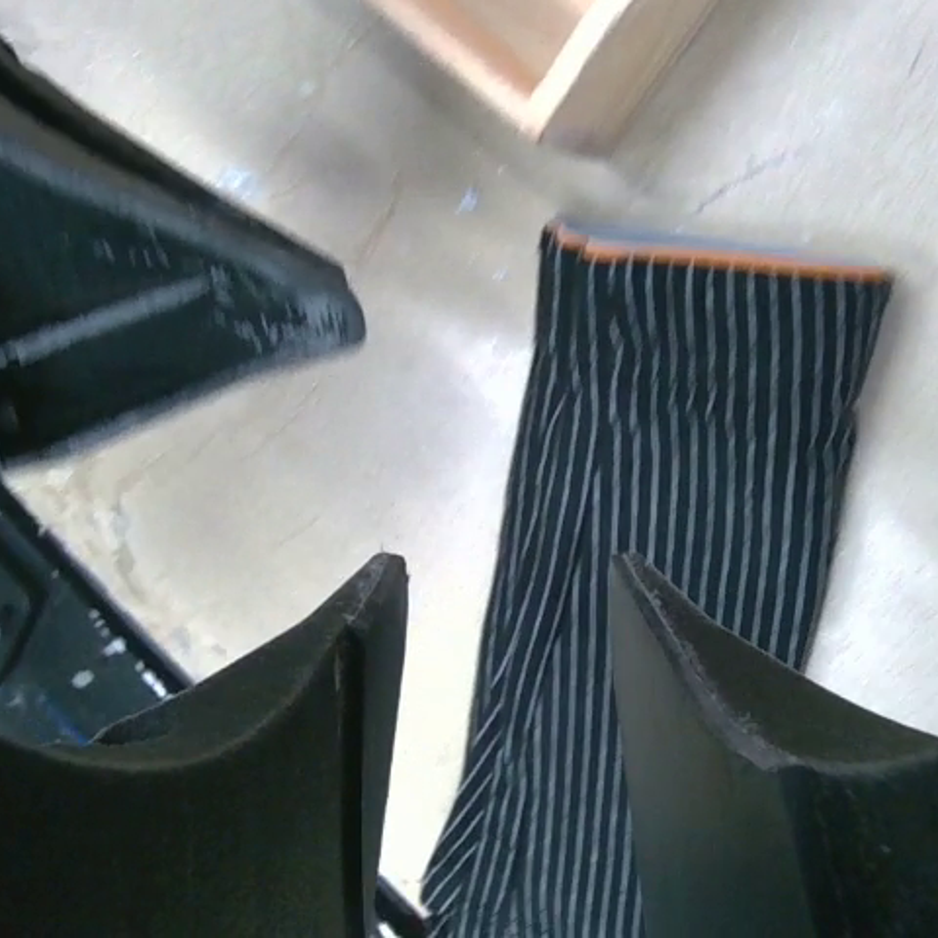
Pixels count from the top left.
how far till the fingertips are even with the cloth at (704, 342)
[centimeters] The cloth at (704, 342) is 8.0 centimeters ahead.
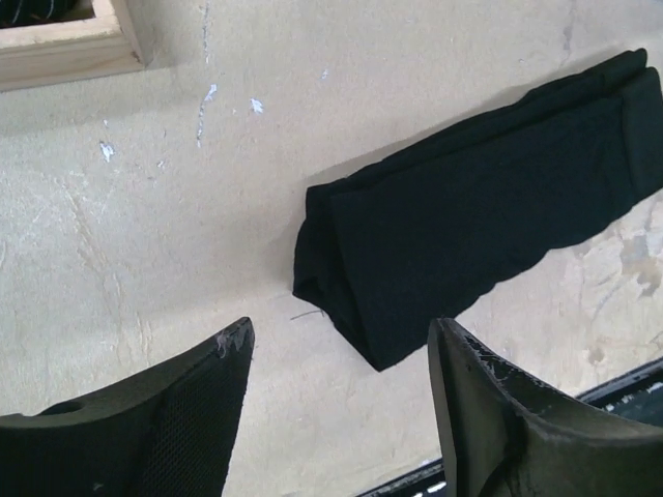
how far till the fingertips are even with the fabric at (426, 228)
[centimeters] The fabric at (426, 228) is 8.7 centimeters ahead.
